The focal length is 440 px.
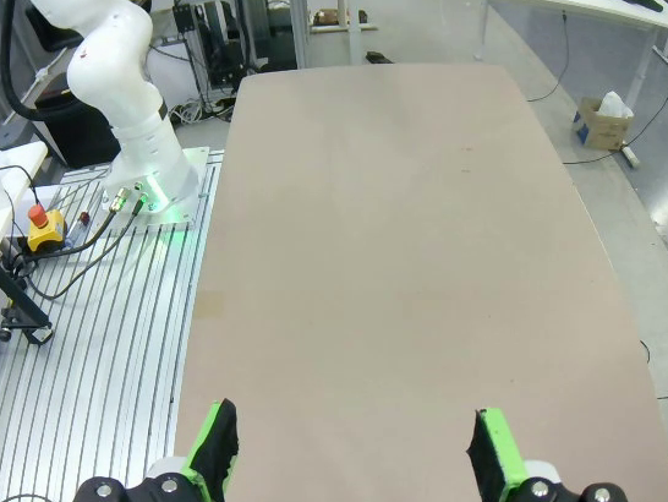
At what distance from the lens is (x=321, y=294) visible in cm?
55.9

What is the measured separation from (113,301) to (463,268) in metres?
0.600

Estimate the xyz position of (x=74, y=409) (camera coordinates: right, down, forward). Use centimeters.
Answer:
(-42.5, 25.4, 60.2)

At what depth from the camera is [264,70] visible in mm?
2507

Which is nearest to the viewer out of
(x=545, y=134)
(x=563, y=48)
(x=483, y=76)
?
(x=545, y=134)

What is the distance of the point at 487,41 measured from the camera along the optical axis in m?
2.905

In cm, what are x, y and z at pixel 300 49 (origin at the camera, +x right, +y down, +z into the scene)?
(-18.8, -114.4, 233.3)

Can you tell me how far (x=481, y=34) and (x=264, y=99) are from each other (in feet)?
4.385

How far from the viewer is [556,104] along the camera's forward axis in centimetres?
234.3

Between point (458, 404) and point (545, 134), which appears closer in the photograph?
point (458, 404)

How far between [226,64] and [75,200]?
6.055 feet

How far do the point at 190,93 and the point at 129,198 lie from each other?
1.714 meters

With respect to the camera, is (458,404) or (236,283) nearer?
(458,404)

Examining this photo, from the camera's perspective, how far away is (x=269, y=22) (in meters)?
2.645

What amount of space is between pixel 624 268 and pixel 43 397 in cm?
197.8

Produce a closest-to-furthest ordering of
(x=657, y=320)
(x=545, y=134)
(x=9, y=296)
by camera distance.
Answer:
(x=9, y=296)
(x=545, y=134)
(x=657, y=320)

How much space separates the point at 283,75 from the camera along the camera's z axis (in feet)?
3.000

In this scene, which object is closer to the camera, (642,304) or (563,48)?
(642,304)

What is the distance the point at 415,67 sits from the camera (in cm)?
89.9

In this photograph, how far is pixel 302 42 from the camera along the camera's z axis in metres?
2.302

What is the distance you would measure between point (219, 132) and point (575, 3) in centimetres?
178.4

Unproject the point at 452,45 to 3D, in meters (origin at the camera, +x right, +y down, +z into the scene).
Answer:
(0.837, -1.466, 2.852)

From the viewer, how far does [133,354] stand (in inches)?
26.27
